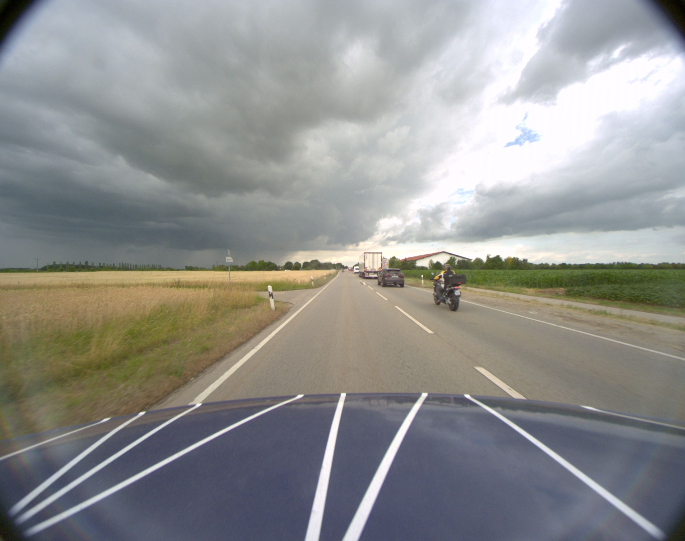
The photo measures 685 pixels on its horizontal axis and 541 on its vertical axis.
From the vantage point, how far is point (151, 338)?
18.8 ft

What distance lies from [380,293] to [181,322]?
11.0 metres

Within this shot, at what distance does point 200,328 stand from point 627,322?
499 inches

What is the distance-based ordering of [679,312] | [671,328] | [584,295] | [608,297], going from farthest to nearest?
1. [584,295]
2. [608,297]
3. [679,312]
4. [671,328]

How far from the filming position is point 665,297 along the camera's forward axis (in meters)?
10.9

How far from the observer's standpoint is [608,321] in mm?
7630

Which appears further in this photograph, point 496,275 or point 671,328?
point 496,275

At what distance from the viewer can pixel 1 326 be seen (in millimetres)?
5567

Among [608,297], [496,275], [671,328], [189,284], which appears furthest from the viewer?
[496,275]

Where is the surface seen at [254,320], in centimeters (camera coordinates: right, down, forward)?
(-287, 151, 771)

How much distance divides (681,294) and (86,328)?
22718 mm

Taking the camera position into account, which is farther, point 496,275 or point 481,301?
point 496,275

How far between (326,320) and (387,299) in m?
5.41

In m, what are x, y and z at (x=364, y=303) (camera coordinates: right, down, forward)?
(0.95, 1.42, 11.21)

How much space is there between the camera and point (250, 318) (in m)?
8.05

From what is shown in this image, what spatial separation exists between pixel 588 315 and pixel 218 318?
41.3ft

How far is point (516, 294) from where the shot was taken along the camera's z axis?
56.6ft

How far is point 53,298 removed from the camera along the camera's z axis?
35.9 feet

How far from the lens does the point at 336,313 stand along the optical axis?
9142mm

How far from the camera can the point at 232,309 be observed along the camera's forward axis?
941cm

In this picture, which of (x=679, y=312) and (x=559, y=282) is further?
(x=559, y=282)

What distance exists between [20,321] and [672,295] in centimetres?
2316

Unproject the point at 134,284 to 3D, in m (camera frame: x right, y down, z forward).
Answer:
(-16.57, 0.90, 19.00)
